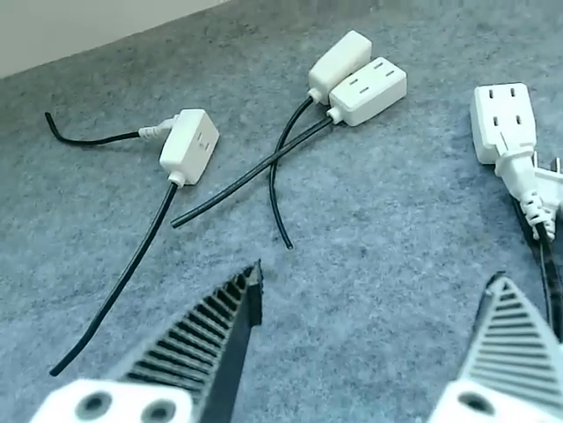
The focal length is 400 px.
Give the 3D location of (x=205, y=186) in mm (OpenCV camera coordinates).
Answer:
(-54, -18, 284)

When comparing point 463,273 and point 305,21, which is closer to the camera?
point 463,273

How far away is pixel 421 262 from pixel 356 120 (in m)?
0.109

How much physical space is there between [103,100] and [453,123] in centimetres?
28.9

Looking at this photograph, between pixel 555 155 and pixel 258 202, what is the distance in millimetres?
183

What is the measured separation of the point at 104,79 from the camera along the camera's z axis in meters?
0.367

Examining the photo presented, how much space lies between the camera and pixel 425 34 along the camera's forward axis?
305 mm

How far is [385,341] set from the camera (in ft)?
0.685

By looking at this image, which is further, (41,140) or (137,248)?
(41,140)

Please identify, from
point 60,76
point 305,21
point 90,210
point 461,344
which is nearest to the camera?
point 461,344

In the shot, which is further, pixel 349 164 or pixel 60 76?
pixel 60 76

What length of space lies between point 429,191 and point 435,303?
69 millimetres

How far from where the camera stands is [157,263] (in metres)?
0.263

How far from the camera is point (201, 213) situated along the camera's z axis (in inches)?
10.76

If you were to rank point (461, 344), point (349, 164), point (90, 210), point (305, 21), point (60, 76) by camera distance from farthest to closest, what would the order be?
point (60, 76) > point (305, 21) > point (90, 210) > point (349, 164) > point (461, 344)

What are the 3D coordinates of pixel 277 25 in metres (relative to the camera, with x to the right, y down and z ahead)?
(-0.003, -0.163, 0.349)

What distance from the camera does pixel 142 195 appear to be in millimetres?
294

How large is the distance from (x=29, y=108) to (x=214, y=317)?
369 millimetres

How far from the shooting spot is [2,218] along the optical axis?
31.7 centimetres

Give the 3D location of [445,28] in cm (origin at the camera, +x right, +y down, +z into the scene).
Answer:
(12.5, -13.9, 30.4)

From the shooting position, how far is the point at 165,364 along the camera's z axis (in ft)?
0.286

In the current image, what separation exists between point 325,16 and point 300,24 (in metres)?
0.022

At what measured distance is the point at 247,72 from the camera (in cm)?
33.1
